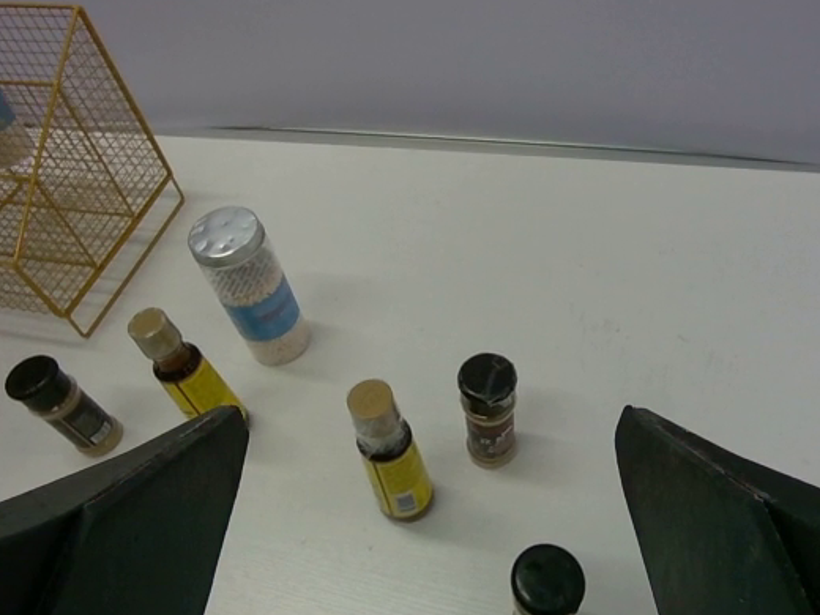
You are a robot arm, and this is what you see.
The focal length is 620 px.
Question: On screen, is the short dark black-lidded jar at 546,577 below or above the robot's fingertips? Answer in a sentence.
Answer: The short dark black-lidded jar at 546,577 appears below the robot's fingertips in the picture.

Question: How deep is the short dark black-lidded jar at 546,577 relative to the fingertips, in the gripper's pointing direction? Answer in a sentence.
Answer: The gripper's remaining advance to be level with the short dark black-lidded jar at 546,577 is 0.039 meters.

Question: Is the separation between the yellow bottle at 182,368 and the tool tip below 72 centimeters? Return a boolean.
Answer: True

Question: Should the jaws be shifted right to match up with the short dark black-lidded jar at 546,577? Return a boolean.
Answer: True

